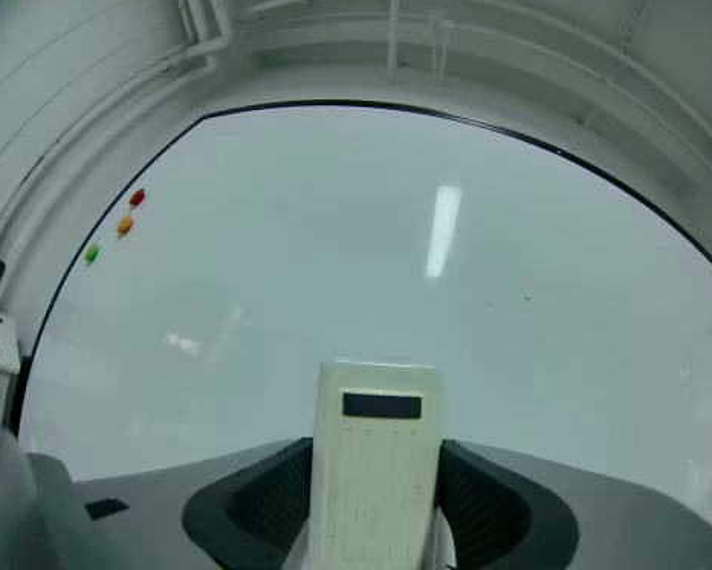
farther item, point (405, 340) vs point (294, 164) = point (294, 164)
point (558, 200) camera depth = 16.8 cm
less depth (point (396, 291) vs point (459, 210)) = point (396, 291)
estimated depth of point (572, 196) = 17.0 cm
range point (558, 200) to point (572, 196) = 2.7 cm
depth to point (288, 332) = 13.6 cm
